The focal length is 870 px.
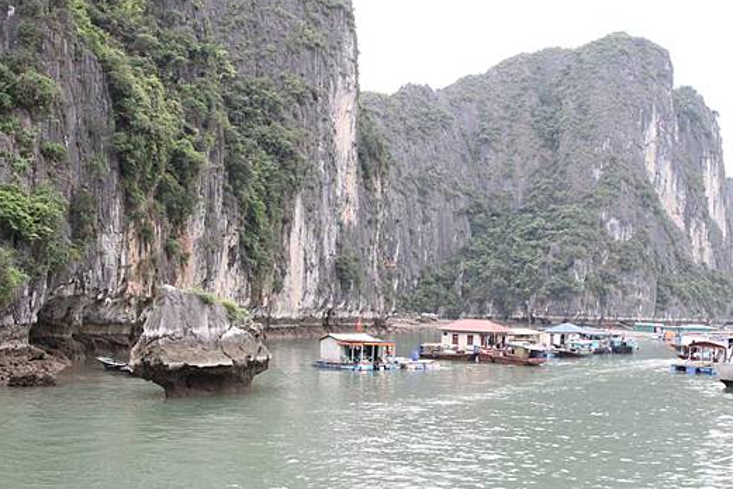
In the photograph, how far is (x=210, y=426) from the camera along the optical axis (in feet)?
70.7

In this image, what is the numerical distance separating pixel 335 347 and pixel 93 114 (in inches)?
609

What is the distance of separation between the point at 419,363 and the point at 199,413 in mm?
21049

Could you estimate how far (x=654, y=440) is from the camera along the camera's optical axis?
2257 cm

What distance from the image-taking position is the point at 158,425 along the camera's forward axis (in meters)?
21.6

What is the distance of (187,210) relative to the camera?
4306 cm

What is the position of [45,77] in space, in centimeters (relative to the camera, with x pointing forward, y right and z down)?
(3074, -1124, -584)

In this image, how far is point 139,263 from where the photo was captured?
39.3 m

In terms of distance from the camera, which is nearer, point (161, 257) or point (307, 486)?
point (307, 486)

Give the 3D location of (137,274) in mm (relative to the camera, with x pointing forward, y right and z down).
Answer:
(39215, -10279, 1357)

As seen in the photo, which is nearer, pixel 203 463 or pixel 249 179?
pixel 203 463

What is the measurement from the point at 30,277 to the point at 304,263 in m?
42.1

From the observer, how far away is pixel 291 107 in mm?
72315

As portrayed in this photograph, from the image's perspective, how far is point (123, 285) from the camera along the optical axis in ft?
124

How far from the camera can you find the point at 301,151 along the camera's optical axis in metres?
70.0

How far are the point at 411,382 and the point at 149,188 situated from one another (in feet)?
48.0

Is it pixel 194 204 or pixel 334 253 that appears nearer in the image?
pixel 194 204

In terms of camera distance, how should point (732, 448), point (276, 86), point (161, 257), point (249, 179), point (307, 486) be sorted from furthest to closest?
point (276, 86), point (249, 179), point (161, 257), point (732, 448), point (307, 486)

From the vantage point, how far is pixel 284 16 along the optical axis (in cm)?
7797

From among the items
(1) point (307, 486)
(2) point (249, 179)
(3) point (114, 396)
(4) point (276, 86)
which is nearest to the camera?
(1) point (307, 486)

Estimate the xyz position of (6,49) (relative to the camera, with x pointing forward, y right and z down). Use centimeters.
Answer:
(3105, -1275, -690)

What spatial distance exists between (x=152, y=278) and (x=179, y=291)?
46.5ft

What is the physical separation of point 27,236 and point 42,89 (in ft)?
18.4
